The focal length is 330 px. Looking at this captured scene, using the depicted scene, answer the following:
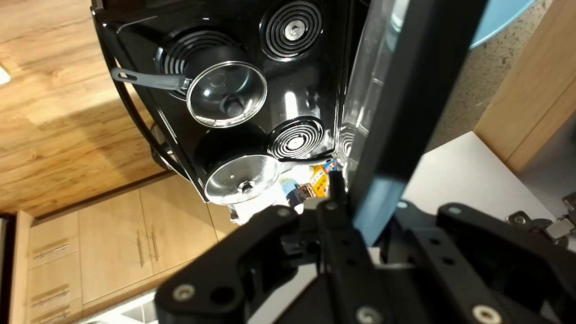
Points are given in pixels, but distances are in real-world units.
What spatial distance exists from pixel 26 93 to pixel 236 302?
1.926m

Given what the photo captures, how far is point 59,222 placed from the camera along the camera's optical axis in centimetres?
215.1

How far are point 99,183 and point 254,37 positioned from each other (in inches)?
71.59

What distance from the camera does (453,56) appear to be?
77 mm

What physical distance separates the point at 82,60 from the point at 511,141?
5.659 ft

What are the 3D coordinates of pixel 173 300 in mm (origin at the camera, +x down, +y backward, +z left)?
(34, -82, 29)

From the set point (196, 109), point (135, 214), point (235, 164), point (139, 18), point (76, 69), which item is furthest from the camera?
point (135, 214)

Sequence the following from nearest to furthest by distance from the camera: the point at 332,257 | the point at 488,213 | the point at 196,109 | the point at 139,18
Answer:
the point at 332,257 → the point at 488,213 → the point at 139,18 → the point at 196,109

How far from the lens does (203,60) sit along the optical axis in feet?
2.366

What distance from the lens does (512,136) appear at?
34.6 centimetres

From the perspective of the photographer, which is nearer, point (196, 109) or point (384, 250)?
point (384, 250)

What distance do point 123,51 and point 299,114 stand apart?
552 millimetres

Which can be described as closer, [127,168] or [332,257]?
[332,257]

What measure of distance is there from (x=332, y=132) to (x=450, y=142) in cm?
85.7

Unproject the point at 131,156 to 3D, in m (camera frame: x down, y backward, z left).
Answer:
(-0.037, -2.071, 0.993)

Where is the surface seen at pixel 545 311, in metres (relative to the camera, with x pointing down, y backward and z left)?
(0.041, -0.091, -0.070)

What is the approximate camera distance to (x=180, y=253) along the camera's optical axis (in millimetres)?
1932

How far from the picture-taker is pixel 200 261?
96mm

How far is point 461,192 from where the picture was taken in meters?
0.357

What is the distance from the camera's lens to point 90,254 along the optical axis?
200.4 centimetres

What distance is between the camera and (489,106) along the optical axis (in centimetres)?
36.0

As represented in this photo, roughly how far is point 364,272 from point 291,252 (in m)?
0.042

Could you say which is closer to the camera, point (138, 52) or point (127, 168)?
point (138, 52)
